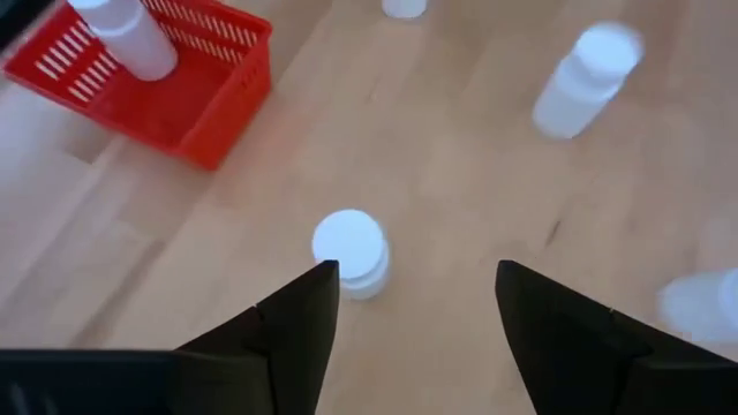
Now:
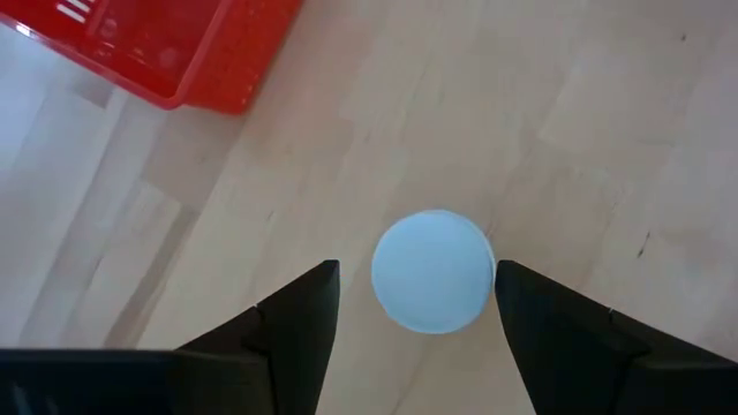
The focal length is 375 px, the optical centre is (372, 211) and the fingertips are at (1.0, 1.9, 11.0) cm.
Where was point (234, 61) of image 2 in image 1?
[218, 131]
